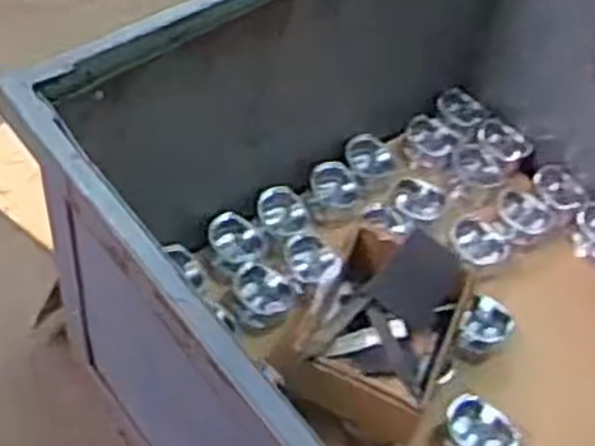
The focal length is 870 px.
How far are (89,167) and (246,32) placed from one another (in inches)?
14.04

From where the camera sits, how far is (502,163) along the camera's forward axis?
1.255 m

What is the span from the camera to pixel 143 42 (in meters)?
0.782

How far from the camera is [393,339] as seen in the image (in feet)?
3.212

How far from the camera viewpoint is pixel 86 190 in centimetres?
66.9

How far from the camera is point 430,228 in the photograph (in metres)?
1.137

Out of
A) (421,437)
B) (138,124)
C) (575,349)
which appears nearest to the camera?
(138,124)

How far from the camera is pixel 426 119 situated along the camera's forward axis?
1262mm

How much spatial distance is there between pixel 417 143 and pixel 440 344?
351 millimetres

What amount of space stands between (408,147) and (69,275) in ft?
1.811

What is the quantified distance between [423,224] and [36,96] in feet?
1.926

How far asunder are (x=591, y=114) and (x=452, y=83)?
0.649ft

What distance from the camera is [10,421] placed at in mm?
1226

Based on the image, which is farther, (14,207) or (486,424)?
(14,207)

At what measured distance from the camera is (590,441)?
4.428ft

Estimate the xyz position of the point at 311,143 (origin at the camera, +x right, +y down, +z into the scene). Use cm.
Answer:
(1.8, -10.9, 117.7)

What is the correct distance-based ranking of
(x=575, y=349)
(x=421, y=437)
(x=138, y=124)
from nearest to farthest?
(x=138, y=124), (x=421, y=437), (x=575, y=349)

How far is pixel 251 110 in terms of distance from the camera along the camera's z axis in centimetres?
106.9

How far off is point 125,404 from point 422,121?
1.898 feet

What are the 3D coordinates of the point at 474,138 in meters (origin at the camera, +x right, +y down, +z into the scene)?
(0.252, -0.123, 1.258)

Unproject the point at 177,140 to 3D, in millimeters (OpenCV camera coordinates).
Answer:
(-137, -94, 978)

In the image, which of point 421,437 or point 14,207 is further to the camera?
point 14,207
